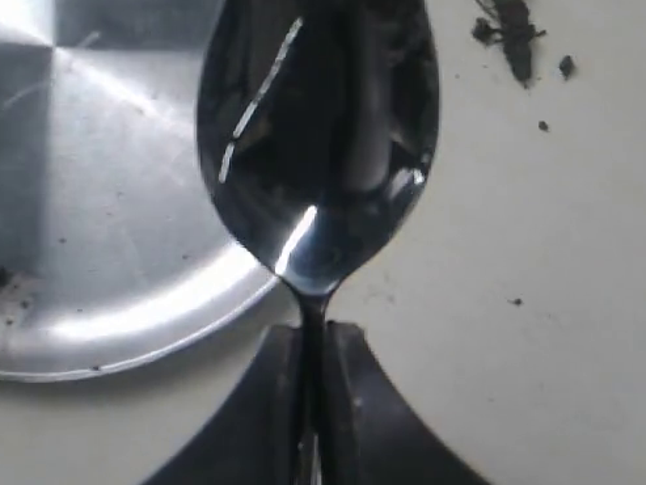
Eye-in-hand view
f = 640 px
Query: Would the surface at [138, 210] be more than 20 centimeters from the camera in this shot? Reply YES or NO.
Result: YES
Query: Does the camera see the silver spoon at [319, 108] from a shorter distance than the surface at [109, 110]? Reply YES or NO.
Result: YES
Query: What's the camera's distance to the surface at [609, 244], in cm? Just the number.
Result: 29.6
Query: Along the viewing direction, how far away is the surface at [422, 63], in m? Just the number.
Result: 0.099
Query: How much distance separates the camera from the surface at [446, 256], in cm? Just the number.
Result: 28.6
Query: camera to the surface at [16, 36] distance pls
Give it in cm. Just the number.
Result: 25.9
